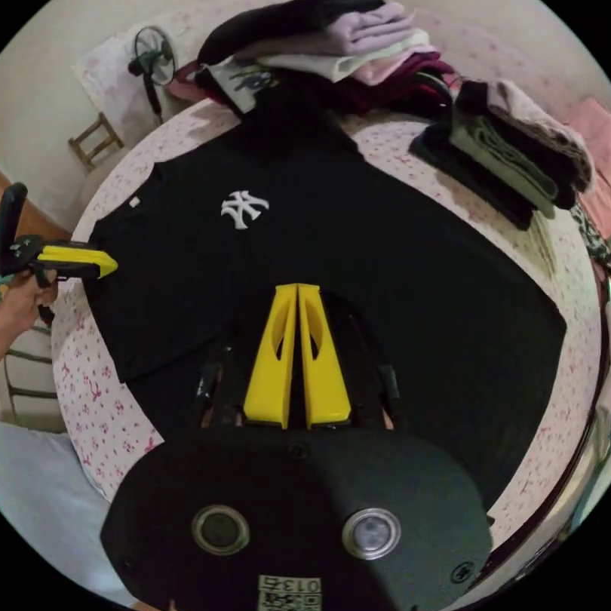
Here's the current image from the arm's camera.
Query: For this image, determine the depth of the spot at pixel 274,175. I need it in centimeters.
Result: 26.7 cm from the camera.
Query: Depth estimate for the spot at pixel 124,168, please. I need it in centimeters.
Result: The depth is 32.2 cm.
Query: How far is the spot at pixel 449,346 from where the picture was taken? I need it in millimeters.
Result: Approximately 192 mm.
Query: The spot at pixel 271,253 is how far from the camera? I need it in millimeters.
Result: Looks like 229 mm.
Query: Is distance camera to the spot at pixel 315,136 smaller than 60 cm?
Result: yes
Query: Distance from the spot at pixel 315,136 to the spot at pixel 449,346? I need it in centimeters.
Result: Just about 34.5 cm.
